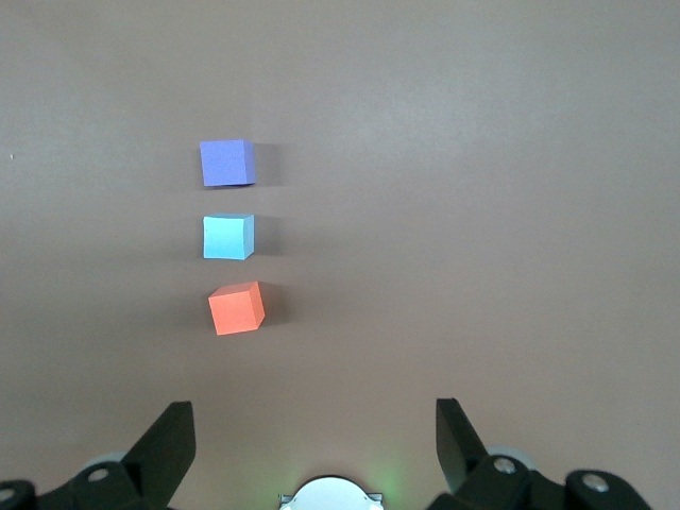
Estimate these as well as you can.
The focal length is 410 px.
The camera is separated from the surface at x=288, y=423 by 71 centimeters.
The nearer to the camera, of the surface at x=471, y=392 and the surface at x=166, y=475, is the surface at x=166, y=475.
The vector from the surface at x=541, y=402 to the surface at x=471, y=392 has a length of 12 centimeters.
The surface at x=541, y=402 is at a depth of 70 centimeters.
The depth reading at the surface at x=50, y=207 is 64 centimeters.
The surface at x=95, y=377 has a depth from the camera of 70 centimeters.
